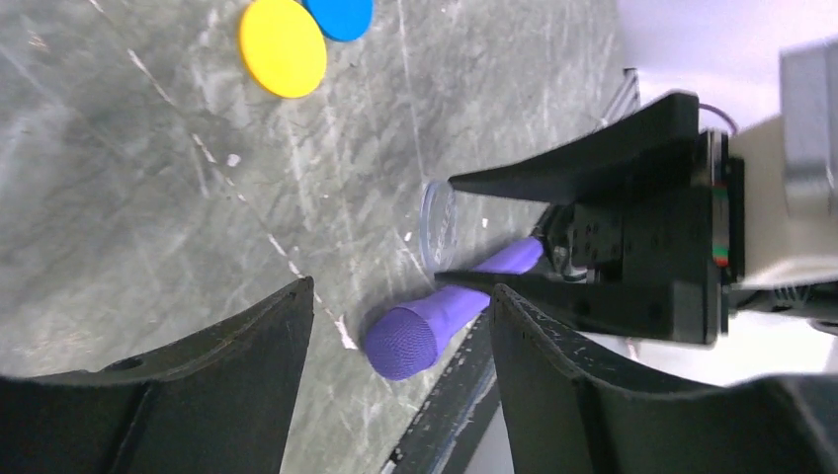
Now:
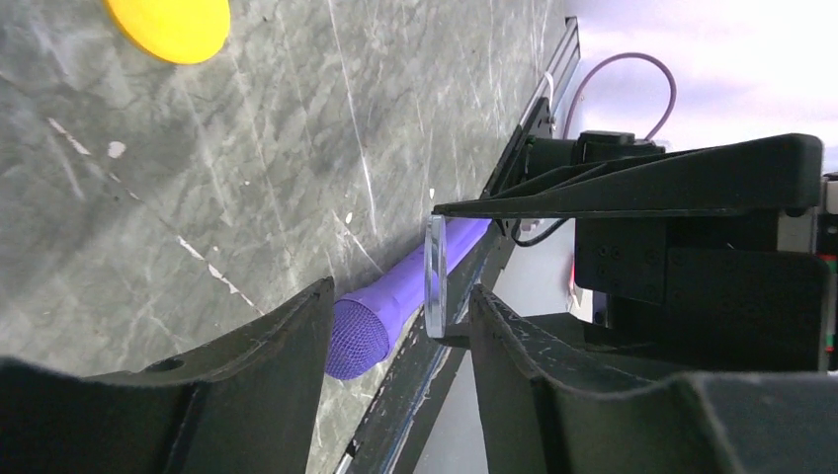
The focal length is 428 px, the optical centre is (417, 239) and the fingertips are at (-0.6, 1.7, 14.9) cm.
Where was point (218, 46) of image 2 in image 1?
[315, 85]
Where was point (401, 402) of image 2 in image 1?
[445, 421]
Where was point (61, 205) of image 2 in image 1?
[192, 199]
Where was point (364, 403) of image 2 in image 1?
[409, 414]
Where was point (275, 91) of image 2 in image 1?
[354, 122]
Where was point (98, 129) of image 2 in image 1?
[223, 144]
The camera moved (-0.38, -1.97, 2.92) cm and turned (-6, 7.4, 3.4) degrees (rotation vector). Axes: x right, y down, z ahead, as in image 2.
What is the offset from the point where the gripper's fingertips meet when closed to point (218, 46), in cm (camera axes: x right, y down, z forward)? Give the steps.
In image 1: (315, 85)
Lens distortion: small
Without the rotation = (315, 85) rotated by (6, -7.4, -3.4) degrees = (237, 33)
Disparity in x = 237 - 218 = 19 px
Pixels from centre = 237 - 417 = -180 px
Depth = (focal length · move right - pixels from centre · move ahead) / disparity = (428 · (-0.38) - (-180) · 2.92) / 19 = (-162.64 - (-525.6)) / 19 = 362.96 / 19 = 19.1 cm
Right of the camera = (x - centre x) · depth / focal length = (218 - 417) · 19.1 / 428 = -8.9 cm
Down from the camera = (y - centre y) · depth / focal length = (46 - 239) · 19.1 / 428 = -8.6 cm
From the fingertips = (right, down, depth) - fingertips = (-8.9, -8.6, 19.1) - (-0.6, 1.7, 14.9) = (-8.3, -10.3, 4.2) cm
If I closed now, would that point be between the fingertips? no
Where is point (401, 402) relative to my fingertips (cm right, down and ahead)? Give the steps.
In image 1: (445, 421)
Lens distortion: small
Without the rotation = (445, 421) rotated by (6, -7.4, -3.4) degrees = (399, 370)
Disparity in y = 370 - 402 = -32 px
Pixels from centre = 370 - 239 = 131 px
Depth = (focal length · move down - pixels from centre · move ahead) / disparity = (428 · (-1.97) - 131 · 2.92) / (-32) = (-843.16 - 382.52) / (-32) = -1225.68 / (-32) = 38.3 cm
Right of the camera = (x - centre x) · depth / focal length = (401 - 417) · 38.3 / 428 = -1.4 cm
Down from the camera = (y - centre y) · depth / focal length = (402 - 239) · 38.3 / 428 = 14.6 cm
From the fingertips = (right, down, depth) - fingertips = (-1.4, 14.6, 38.3) - (-0.6, 1.7, 14.9) = (-0.8, 12.9, 23.4) cm
If I closed now, would that point be between the fingertips? no
